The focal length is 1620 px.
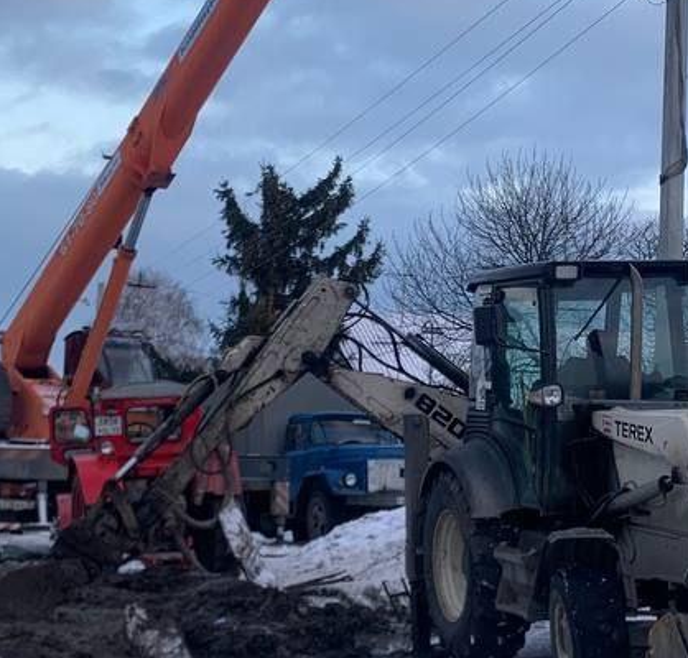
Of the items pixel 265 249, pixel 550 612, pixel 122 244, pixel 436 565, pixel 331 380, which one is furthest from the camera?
pixel 265 249

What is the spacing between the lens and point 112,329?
20249 millimetres

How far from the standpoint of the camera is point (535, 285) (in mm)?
10147

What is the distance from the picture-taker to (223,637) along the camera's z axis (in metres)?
12.4

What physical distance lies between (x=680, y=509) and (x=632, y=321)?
5.05ft

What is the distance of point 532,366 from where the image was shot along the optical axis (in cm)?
1027

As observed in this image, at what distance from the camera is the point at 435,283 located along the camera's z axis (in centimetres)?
3942

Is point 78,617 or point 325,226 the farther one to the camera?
point 325,226

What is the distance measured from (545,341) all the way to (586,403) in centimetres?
51

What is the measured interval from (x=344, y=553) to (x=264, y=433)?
8.21 meters

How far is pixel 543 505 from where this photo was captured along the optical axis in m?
9.87

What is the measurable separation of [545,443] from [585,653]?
149cm

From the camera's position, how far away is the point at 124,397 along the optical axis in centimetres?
1647

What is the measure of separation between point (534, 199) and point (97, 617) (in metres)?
24.1

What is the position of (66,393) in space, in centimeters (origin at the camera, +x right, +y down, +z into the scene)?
(-296, 70, 1761)

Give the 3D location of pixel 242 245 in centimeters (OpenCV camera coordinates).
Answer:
(-223, -184, 3639)

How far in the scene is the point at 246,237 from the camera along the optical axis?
3633 cm

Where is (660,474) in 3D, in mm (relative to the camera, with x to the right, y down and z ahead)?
(1767, 813, 8944)

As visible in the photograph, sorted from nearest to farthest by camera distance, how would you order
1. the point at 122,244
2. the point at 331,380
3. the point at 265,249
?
1. the point at 331,380
2. the point at 122,244
3. the point at 265,249

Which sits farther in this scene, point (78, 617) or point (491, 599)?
point (78, 617)

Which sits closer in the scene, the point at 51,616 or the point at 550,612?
the point at 550,612

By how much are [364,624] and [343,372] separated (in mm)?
2247

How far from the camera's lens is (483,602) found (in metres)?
11.0
